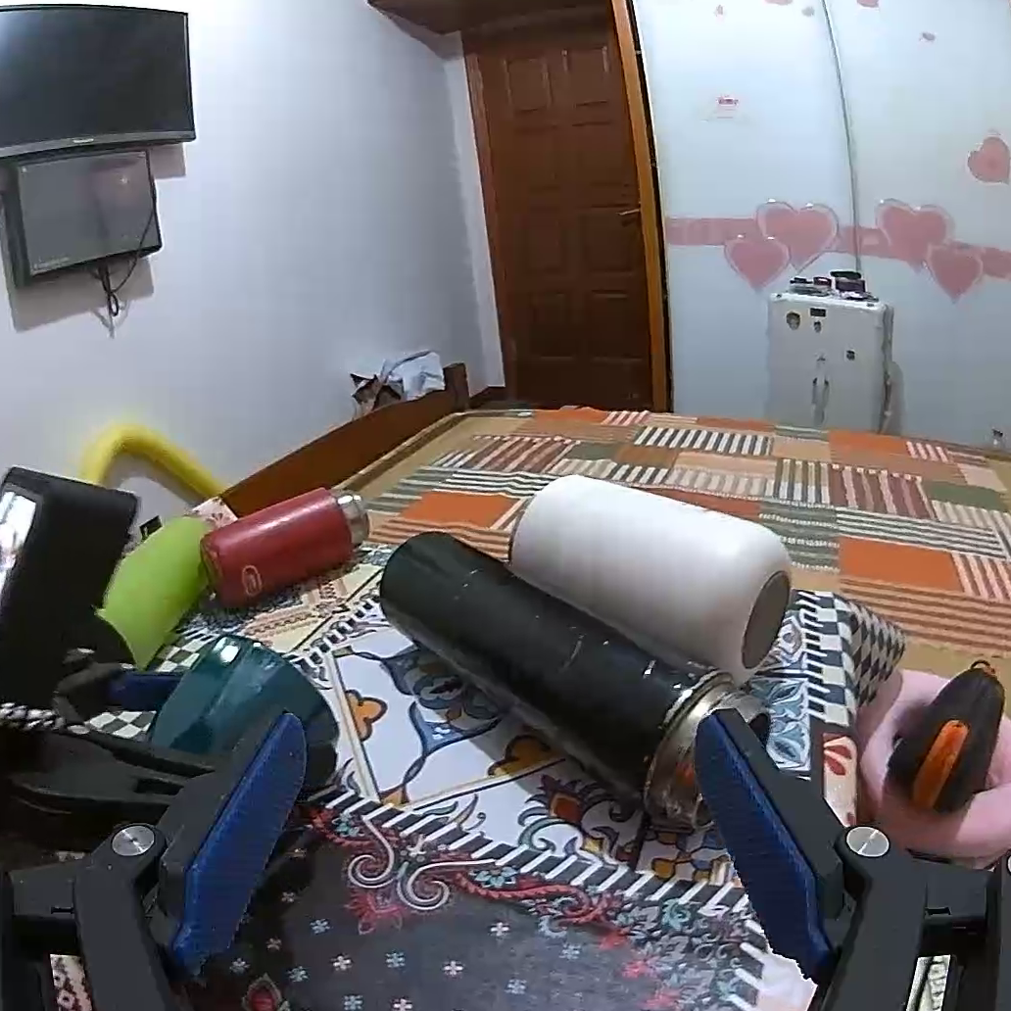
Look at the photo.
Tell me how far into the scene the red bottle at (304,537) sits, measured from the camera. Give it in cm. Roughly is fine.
About 43 cm from the camera.

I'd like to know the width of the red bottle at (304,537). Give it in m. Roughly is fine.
About 0.06 m across.

